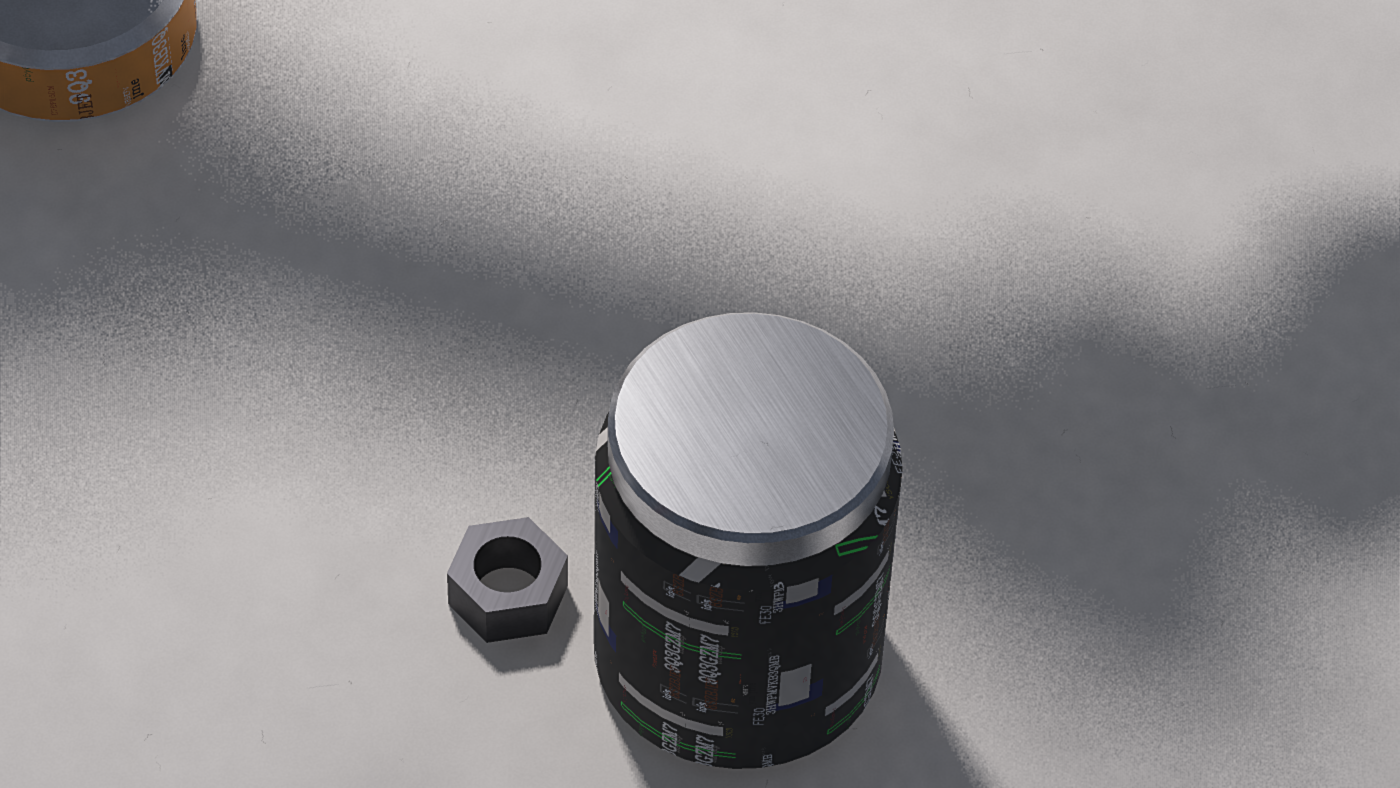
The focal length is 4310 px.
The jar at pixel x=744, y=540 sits 1.19 metres from the camera.
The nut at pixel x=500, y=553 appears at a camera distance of 1.32 metres.
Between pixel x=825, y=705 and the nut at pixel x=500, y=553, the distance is 0.12 metres.
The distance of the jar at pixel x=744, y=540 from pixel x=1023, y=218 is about 0.26 metres.
